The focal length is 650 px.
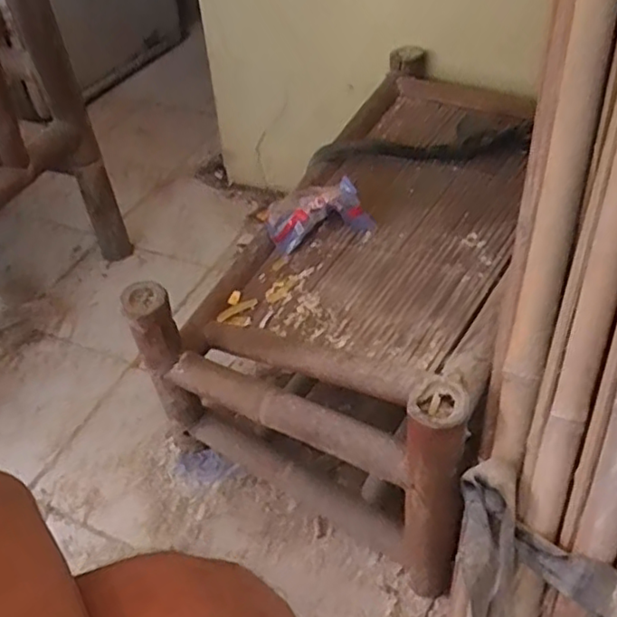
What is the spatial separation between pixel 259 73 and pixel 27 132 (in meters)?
0.467

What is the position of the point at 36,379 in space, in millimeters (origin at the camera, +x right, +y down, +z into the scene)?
(-525, 137, 1247)

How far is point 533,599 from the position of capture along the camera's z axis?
59.8cm

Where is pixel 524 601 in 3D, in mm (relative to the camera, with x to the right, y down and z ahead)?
(201, 273, 602)

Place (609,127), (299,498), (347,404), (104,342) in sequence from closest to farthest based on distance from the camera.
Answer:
(609,127)
(299,498)
(347,404)
(104,342)

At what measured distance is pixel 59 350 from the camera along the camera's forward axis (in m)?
1.271

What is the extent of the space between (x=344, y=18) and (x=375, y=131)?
25.5 centimetres

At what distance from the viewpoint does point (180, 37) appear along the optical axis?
2.068m

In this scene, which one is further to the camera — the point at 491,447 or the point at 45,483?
the point at 45,483

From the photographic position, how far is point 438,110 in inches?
41.62

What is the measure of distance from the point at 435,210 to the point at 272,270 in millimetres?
249

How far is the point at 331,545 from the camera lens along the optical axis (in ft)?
3.175

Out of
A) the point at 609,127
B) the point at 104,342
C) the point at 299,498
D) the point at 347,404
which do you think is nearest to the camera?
the point at 609,127

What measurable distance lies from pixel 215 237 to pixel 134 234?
191mm

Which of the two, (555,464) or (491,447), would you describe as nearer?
(555,464)

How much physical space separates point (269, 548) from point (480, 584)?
44.0 cm

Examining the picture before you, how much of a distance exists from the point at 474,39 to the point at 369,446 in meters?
0.891

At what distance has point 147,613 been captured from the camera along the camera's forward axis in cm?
23.3

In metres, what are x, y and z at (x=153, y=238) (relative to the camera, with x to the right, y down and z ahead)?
(-0.355, -0.160, 1.478)

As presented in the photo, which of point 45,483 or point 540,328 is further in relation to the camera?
point 45,483

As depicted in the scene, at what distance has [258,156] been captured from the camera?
143.0 cm

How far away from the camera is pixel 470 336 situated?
73.4cm

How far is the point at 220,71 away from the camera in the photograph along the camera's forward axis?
4.403 feet
